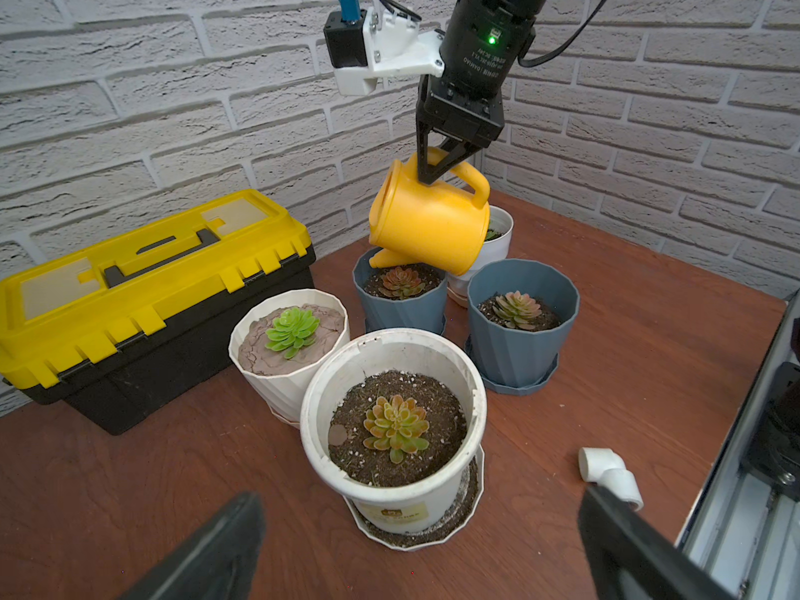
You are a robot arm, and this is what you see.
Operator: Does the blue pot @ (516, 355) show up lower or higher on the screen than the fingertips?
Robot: Higher
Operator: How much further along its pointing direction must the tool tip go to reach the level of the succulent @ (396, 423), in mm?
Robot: 171 mm
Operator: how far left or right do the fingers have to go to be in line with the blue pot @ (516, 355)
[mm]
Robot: 112 mm to the right
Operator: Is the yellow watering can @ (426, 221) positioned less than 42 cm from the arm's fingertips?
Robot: Yes
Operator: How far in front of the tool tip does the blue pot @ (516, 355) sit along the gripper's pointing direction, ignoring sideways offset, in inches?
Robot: 11.0 in
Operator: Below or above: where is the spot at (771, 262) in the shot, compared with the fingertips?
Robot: Above
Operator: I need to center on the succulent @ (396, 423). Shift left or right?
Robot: Left
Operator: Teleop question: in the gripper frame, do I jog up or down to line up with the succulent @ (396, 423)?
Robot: Down
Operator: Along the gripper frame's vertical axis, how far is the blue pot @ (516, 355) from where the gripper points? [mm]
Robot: 143 mm down
